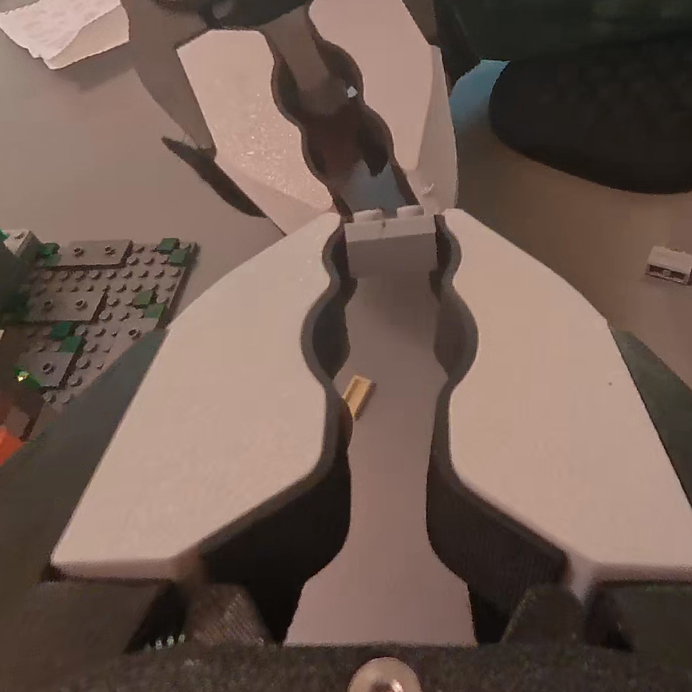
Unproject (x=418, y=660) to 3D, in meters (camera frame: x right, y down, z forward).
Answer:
(0.007, 0.025, 0.055)

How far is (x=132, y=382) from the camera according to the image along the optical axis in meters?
0.087

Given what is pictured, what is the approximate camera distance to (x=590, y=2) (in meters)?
0.272

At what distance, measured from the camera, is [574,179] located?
0.903 ft

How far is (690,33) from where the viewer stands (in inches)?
11.15

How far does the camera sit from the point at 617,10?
0.272 meters

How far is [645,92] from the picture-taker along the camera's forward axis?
0.268 metres

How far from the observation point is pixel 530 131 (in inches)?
11.05

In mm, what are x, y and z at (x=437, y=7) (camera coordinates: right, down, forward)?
(43, -157, 266)

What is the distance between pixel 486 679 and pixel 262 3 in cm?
19.7

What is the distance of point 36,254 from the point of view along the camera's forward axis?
1.033ft

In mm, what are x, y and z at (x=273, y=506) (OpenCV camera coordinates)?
(-7, 16, 71)

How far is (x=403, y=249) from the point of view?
0.350 feet
